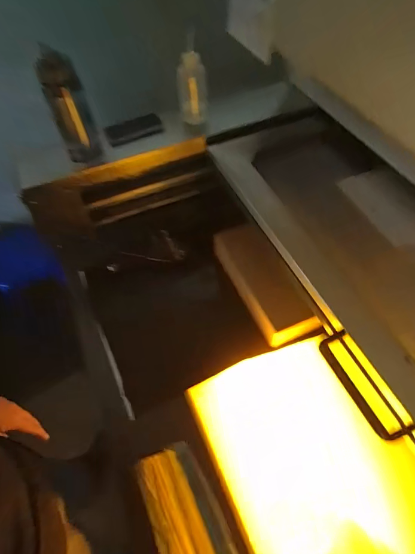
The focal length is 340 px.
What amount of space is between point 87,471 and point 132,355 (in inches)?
14.48

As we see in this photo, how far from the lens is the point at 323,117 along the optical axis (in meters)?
0.94

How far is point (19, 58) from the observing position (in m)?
0.72

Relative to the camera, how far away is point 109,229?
3.136 feet

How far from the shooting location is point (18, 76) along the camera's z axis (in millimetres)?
767

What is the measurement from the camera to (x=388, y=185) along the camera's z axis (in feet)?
2.54

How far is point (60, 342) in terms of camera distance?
1103 mm

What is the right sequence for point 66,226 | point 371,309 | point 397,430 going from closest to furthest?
point 397,430 < point 371,309 < point 66,226

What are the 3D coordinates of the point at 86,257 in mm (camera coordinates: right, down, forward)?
(-345, -55, 981)

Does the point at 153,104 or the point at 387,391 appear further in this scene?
the point at 153,104

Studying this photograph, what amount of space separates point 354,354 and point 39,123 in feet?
2.90

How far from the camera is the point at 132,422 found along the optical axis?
1.09 meters

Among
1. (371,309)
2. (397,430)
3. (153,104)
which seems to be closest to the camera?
(397,430)

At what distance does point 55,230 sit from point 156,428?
67.1cm

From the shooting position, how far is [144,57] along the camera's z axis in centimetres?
79.3

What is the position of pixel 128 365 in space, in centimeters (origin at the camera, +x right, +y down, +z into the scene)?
(-25.4, 28.5, 110.4)

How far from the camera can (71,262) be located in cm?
100.0

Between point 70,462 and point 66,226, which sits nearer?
point 66,226

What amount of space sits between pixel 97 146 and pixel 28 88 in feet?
0.61

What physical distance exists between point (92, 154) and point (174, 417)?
2.674 ft

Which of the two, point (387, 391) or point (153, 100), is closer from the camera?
point (387, 391)

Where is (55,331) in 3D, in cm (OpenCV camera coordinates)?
(-48.7, 17.3, 110.0)

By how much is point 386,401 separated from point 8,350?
1072 mm
